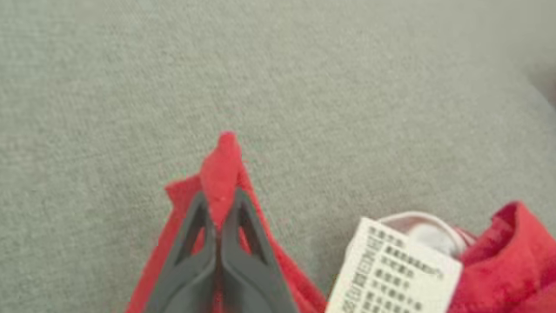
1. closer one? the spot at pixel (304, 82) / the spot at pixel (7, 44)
The spot at pixel (7, 44)
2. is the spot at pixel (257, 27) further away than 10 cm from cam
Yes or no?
Yes
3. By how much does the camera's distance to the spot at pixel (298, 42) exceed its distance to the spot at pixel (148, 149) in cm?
8.1 cm
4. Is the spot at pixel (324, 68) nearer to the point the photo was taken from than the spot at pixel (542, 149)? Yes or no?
Yes
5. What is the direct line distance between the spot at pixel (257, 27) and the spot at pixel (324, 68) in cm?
4.3 cm
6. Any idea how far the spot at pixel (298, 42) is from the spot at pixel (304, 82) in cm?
3.2 cm
